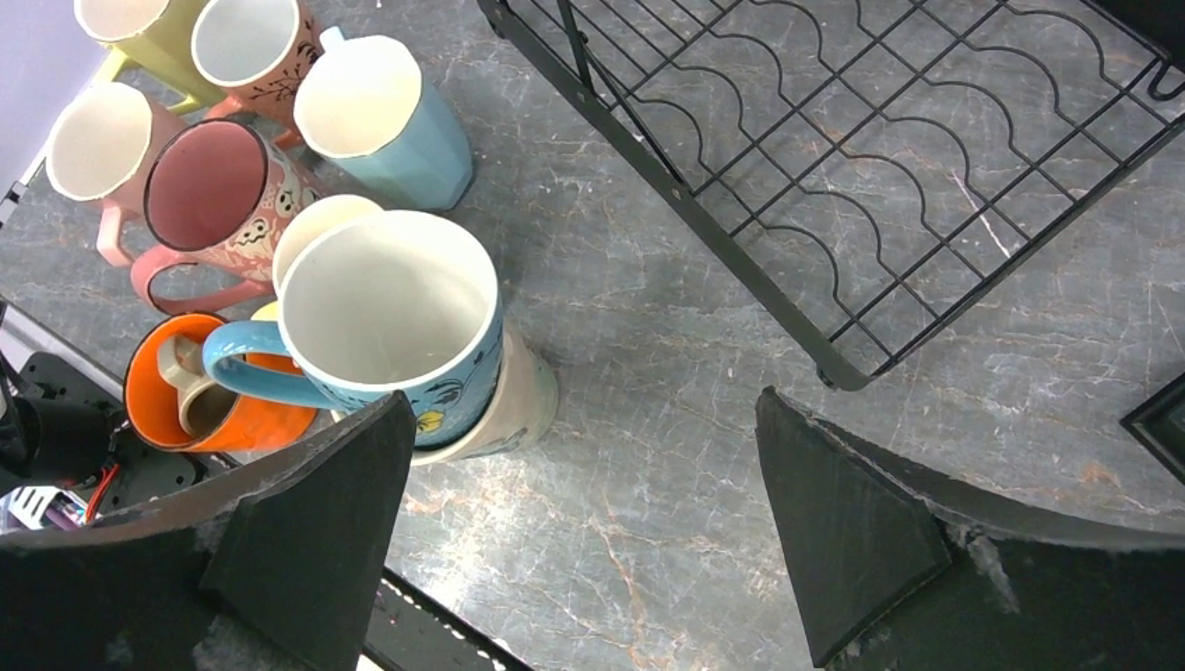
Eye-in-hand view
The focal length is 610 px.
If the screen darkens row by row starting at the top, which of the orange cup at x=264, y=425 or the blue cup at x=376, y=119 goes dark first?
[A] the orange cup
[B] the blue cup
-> [B]
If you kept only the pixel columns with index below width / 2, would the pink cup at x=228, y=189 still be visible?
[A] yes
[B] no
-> [A]
